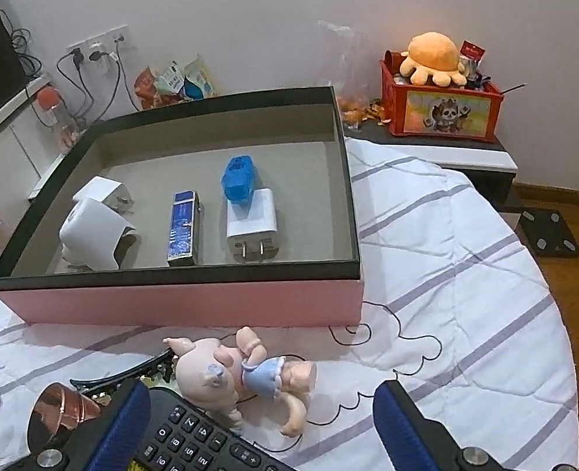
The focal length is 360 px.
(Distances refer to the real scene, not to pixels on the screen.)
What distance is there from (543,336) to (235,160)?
29.0 cm

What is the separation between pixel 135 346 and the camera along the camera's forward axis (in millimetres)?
225

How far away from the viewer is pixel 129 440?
0.271 feet

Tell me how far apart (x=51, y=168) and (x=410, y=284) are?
123.7 centimetres

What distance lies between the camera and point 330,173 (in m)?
0.330

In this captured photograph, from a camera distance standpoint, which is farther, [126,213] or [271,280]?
[126,213]

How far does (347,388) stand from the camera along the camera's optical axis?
0.192 m

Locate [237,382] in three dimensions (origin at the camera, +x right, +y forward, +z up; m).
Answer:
(-0.026, 0.174, -0.076)

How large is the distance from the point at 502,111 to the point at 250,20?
895mm

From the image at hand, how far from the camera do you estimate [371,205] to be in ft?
0.973

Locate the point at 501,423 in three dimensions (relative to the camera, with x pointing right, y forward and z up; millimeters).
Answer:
(127, 162, -102)

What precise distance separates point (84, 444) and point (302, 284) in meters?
0.143

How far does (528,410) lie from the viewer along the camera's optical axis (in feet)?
0.536

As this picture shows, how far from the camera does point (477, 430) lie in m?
0.162

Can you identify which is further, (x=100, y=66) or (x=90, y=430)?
(x=100, y=66)

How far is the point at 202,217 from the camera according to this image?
0.307 meters

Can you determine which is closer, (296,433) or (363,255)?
(296,433)

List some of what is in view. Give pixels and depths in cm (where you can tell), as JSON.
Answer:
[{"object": "white charger", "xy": [251, 225], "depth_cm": 26.1}, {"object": "blue-and-silver pack", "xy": [184, 228], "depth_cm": 27.3}, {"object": "red crate", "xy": [444, 105], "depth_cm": 88.0}, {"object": "pig doll", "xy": [243, 374], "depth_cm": 17.5}, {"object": "white roll", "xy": [94, 236], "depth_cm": 24.7}, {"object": "round rose-gold mirror", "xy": [59, 409]}]
